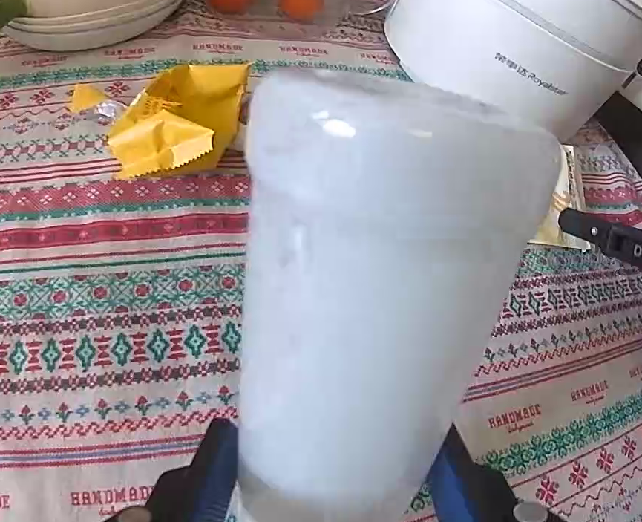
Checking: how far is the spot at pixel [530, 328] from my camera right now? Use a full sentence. The spot at pixel [530, 328] has a depth from the camera of 266 mm.
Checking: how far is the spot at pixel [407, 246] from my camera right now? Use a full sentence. The spot at pixel [407, 246] has a depth from the camera of 62 mm.
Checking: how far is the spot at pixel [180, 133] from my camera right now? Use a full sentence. The spot at pixel [180, 133] has a depth from the camera of 206 mm.
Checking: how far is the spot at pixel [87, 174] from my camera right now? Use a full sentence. The spot at pixel [87, 174] has a depth from the camera of 241 mm.
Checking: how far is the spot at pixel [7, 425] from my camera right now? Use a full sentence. The spot at pixel [7, 425] has a depth from the camera of 159 mm.
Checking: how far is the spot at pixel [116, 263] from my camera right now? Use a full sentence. The spot at pixel [116, 263] has a depth from the camera of 217 mm.
